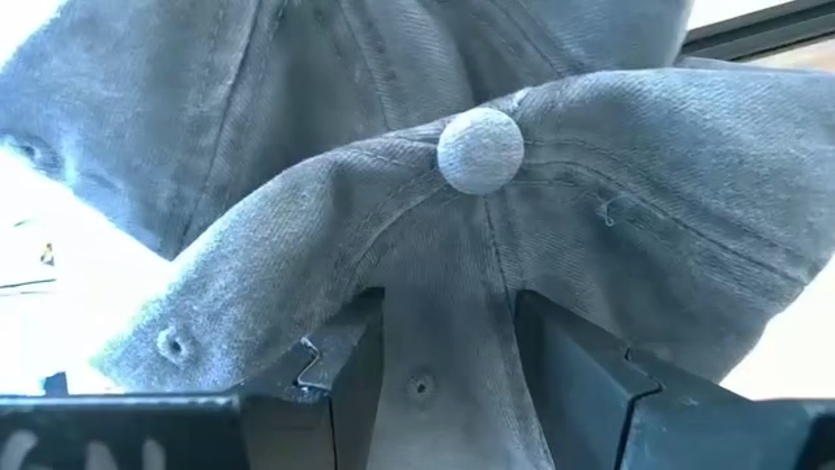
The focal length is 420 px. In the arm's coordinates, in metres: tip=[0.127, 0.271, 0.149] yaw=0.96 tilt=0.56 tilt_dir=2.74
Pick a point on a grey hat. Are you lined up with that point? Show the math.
Grey hat: at (523, 223)
Spot straight below the gripper: (459, 312)
Offset right in the image ~ 0.016 m
Offset up in the image ~ 0.020 m
Image right, in the arm's axes = (cos(yaw), sin(yaw)) = (cos(0.96), sin(0.96)) = (0.574, 0.819)
Image up, in the arm's axes = (-sin(yaw), cos(yaw)) = (-0.819, 0.574)
Move = offset right * image right + offset up * image up = 0.016 * (0.574, 0.819) + 0.020 * (-0.819, 0.574) = (-0.007, 0.025) m
New position = tip + move = (0.127, 0.271) + (-0.007, 0.025) = (0.120, 0.296) m
Length of the move = sqrt((-0.007)**2 + 0.025**2) = 0.026 m
Lined up (within 0.02 m)? 0.026 >= 0.02, so no
